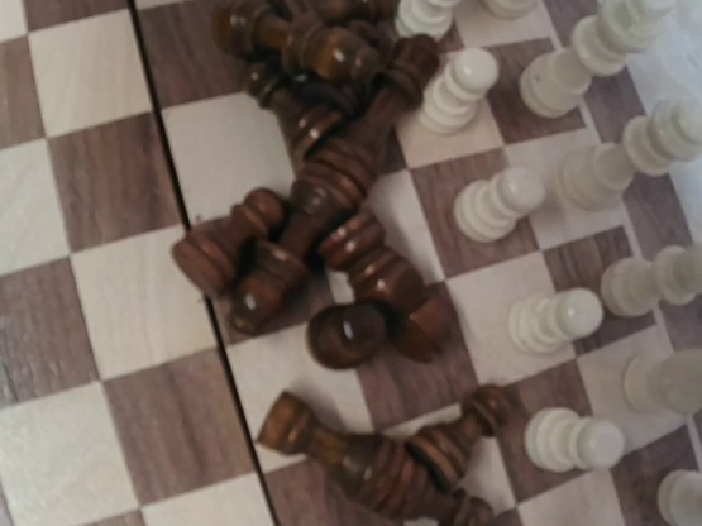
### how far away is point (128,524) from the camera in this shot
Use centimetres.
13.7 centimetres

### closer to camera: point (203,8) or point (333,324)?
point (333,324)

### Is point (609,355) less than 7 centimetres from the camera? (yes/no)
no

### Camera distance of point (95,296)? Use centimetres.
14.5 centimetres

